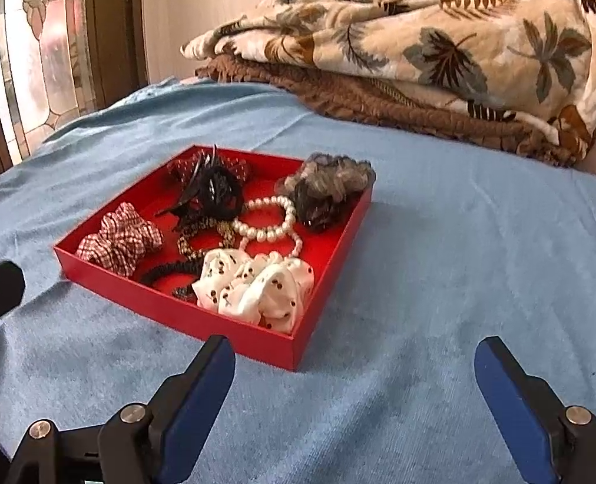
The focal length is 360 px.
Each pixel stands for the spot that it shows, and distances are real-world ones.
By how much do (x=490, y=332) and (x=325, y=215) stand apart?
0.575 ft

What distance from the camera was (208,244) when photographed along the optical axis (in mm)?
323

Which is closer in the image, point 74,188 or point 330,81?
point 74,188

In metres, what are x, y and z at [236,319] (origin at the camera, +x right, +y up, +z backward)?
(-0.038, -0.046, -0.212)

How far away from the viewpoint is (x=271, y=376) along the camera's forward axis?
0.716ft

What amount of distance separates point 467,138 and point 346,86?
0.800 ft

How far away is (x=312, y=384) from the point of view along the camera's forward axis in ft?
0.696

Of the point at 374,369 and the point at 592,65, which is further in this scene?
the point at 592,65

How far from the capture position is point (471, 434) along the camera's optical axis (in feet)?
0.565

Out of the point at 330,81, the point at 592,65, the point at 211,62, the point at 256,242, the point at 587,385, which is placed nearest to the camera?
the point at 587,385

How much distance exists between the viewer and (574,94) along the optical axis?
0.438 metres

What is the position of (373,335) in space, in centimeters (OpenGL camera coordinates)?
(5.1, -6.6, -24.3)

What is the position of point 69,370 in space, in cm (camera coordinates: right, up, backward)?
(-16.8, -9.0, -21.1)

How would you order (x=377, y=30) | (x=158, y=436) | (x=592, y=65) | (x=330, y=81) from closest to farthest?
(x=158, y=436) < (x=592, y=65) < (x=377, y=30) < (x=330, y=81)

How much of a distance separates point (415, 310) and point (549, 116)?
1.620ft

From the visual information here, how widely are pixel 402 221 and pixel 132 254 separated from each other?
0.857 feet

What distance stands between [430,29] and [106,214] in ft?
1.769

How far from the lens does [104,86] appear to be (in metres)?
1.014

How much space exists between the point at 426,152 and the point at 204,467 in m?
0.494

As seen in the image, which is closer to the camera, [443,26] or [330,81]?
[443,26]

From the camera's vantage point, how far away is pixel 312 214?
319 mm

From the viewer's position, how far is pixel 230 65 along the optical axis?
2.484ft

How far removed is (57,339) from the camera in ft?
0.753
